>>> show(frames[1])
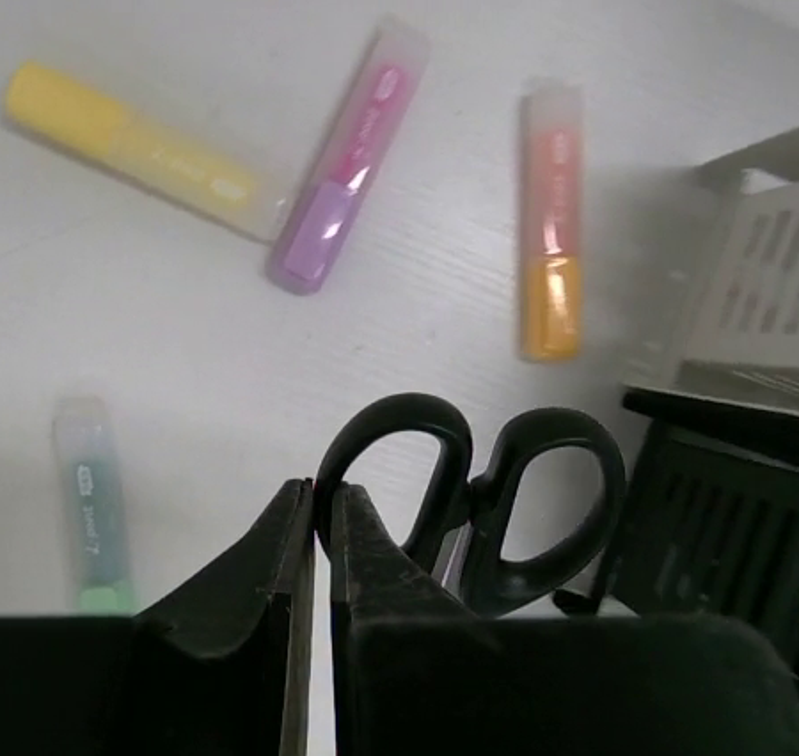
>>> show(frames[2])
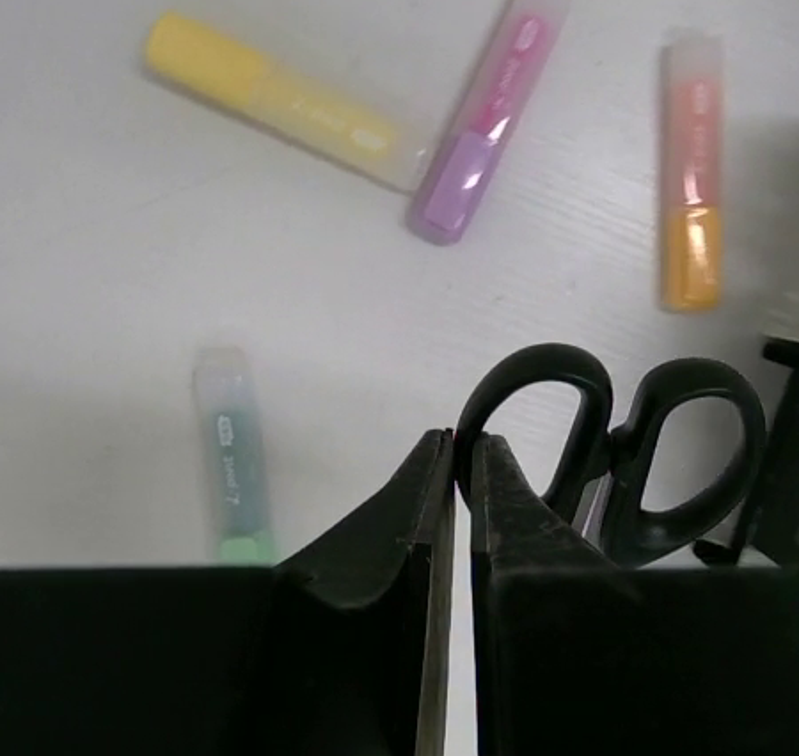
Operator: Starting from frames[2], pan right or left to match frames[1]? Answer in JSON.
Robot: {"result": "right"}
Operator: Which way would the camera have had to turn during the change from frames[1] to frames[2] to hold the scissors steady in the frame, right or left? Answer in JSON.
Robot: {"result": "right"}
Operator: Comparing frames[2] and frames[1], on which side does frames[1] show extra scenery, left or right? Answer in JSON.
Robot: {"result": "right"}
